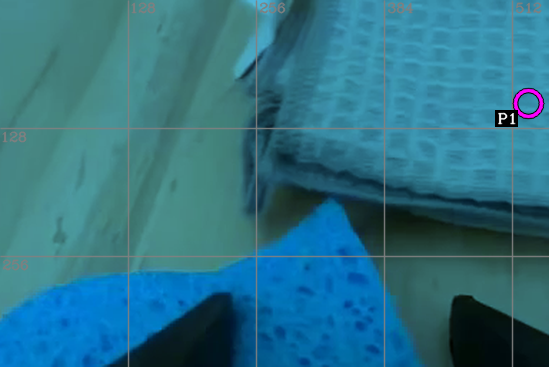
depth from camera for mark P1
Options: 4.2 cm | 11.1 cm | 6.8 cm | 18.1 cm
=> 11.1 cm
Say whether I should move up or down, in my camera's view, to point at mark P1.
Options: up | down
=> up
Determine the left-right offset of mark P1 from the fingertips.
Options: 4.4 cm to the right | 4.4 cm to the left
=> 4.4 cm to the right
